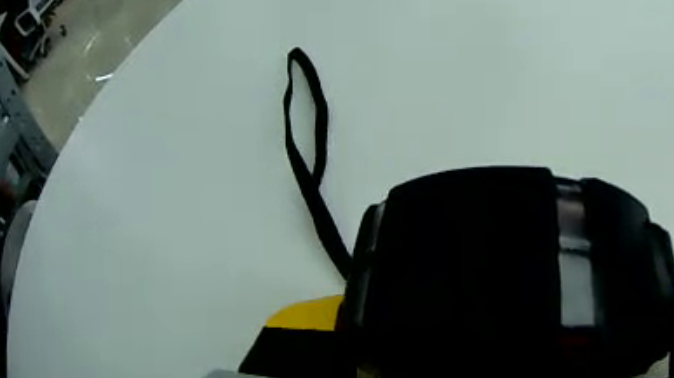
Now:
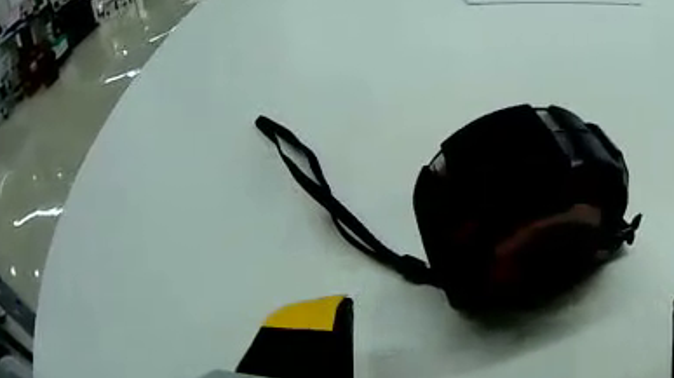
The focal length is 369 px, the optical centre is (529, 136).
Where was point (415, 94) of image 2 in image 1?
[483, 63]
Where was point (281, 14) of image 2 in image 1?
out of view
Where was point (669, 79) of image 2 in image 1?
out of view
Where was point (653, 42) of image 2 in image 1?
out of view
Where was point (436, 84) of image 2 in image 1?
[512, 57]
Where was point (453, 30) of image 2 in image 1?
out of view
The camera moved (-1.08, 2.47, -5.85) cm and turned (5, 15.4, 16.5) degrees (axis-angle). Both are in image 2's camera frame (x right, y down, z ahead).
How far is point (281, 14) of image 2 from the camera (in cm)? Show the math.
Same point in image 1: out of view, so can't triangulate
Depth by eye ≈ 38.0 cm
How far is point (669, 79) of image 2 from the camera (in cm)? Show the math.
Same point in image 1: out of view, so can't triangulate
Depth by eye ≈ 36.3 cm
